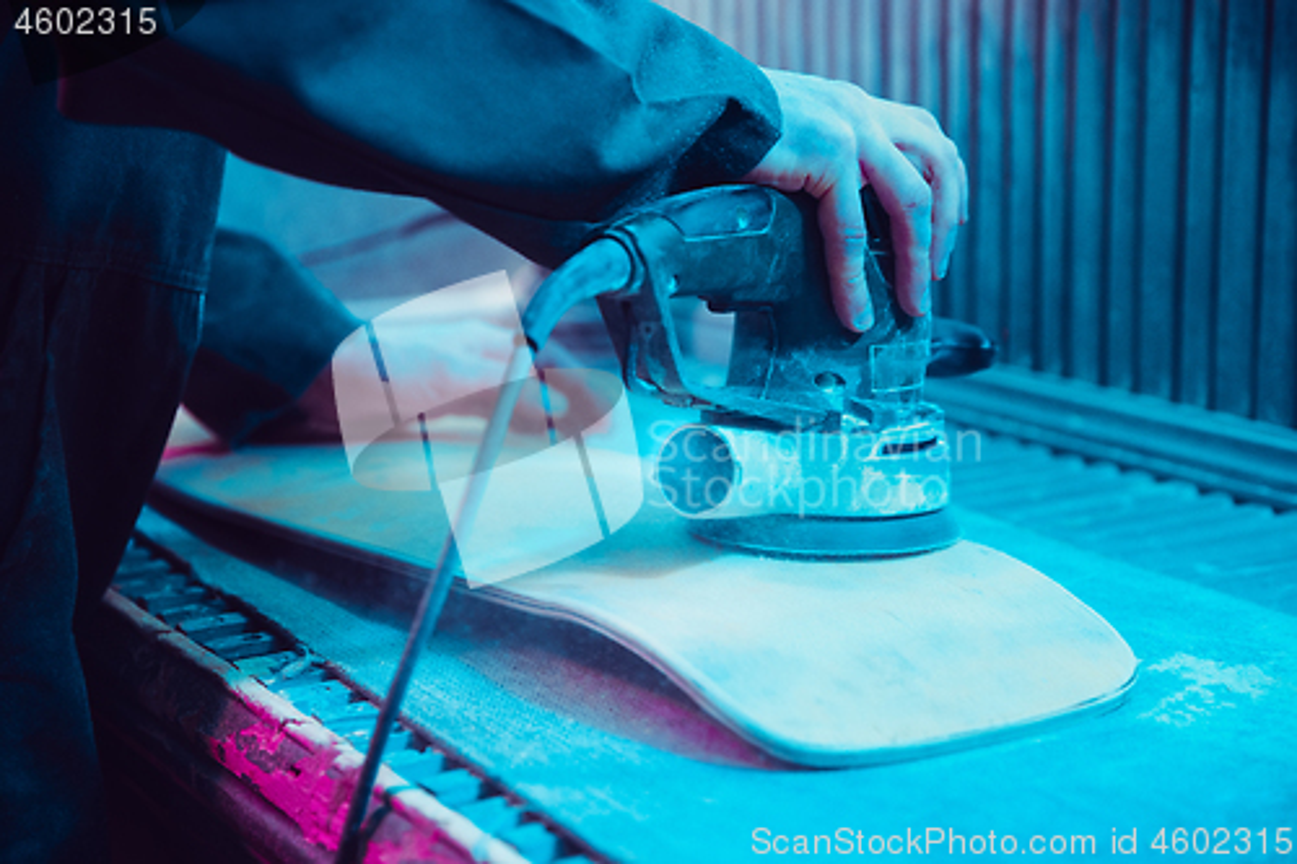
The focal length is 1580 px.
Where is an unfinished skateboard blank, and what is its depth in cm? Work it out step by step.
Position in the image: (743, 616)
Opposite edges: (159, 476), (1116, 694)
Apparent span = √((1116 − 159)² + (694 − 476)²) = 982 px
Physical span ≈ 52.2 cm
Depth = focal length × physical span / apparent span = 1580 × 52.2 / 982 = 84.0 cm
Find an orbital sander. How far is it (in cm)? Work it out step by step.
Position in the image: (784, 385)
Opposite edges: (623, 219), (945, 546)
Apparent span = √((945 − 623)² + (546 − 219)²) = 459 px
Physical span ≈ 26.7 cm
Depth = focal length × physical span / apparent span = 1580 × 26.7 / 459 = 91.9 cm
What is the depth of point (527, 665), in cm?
88.2
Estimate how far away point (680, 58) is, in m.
0.831
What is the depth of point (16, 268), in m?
0.916
